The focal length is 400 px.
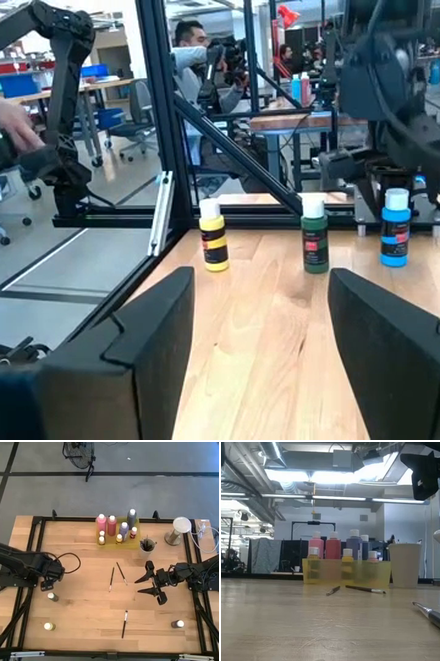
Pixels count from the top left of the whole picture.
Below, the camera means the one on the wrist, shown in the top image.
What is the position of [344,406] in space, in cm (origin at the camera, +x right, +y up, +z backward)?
(10.2, -15.3, -32.2)

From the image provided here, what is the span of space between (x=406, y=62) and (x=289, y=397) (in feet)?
1.08

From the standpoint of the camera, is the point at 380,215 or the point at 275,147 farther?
the point at 275,147

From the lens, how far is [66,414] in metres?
0.04

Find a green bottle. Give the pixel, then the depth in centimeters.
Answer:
[314,240], 50.6 centimeters

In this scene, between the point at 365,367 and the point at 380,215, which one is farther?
the point at 380,215

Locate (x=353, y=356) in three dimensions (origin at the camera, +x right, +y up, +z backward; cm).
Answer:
(3.1, -3.1, -9.0)

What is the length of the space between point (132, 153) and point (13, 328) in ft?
12.06

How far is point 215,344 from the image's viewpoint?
1.366 feet

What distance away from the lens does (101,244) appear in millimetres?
2832

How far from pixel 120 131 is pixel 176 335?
519.0 cm

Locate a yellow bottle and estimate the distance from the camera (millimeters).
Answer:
(211, 240), 543 millimeters

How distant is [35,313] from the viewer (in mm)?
2056

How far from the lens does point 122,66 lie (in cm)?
479.1

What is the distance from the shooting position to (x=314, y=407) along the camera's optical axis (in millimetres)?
325

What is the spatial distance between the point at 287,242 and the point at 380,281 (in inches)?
6.53

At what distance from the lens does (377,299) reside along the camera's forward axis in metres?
0.08

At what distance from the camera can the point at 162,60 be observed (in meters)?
0.62

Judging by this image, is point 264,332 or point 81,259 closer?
point 264,332
